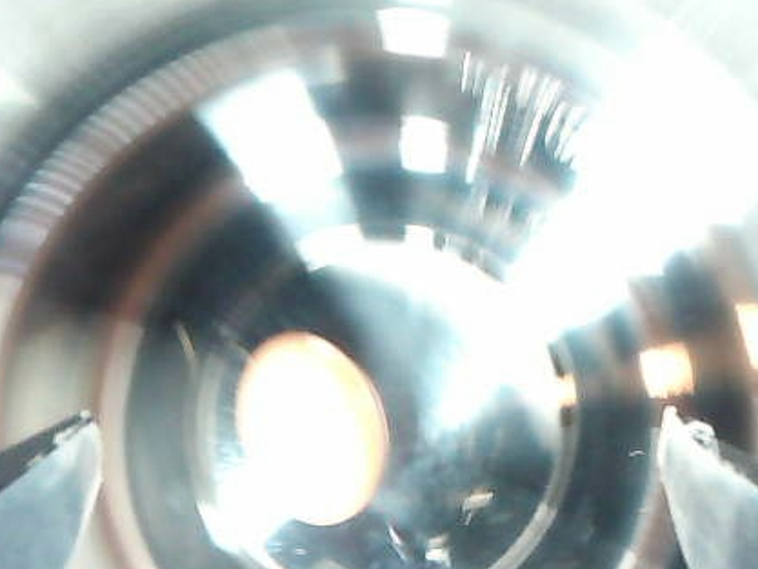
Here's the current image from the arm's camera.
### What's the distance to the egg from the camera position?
about 30.0 cm

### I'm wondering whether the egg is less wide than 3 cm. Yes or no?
no

